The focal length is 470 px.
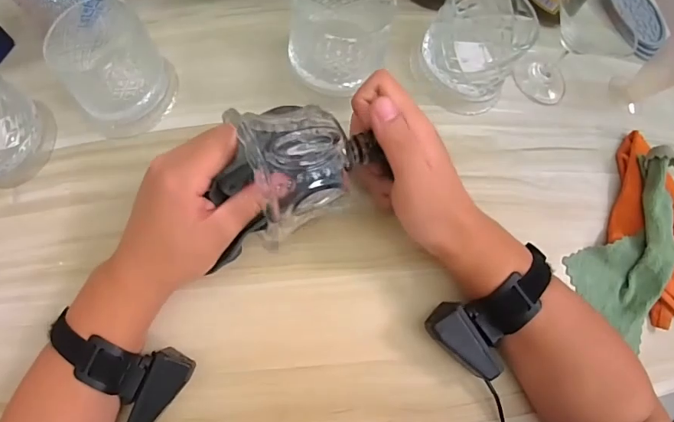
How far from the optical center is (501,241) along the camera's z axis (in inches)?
13.47

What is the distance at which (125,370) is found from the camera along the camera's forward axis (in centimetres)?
29.9

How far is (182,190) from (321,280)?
0.469ft

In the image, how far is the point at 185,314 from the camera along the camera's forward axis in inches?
14.03

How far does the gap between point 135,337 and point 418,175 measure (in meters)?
0.228

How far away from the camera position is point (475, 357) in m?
0.336

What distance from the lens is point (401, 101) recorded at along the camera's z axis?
0.322m

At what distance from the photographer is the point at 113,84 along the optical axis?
35.0 centimetres

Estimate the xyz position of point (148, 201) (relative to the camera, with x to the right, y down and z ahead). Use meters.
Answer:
(-0.120, -0.008, 0.287)

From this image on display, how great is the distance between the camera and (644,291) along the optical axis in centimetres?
38.4

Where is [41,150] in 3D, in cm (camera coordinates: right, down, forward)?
(-26.2, -6.5, 36.6)

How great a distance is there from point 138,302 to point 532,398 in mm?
320

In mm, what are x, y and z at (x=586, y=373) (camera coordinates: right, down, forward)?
(187, 106, 294)

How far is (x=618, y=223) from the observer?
404mm

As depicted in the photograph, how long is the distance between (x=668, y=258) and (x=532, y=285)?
0.185 meters

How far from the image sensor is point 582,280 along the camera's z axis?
39.5cm

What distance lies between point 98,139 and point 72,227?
0.274ft
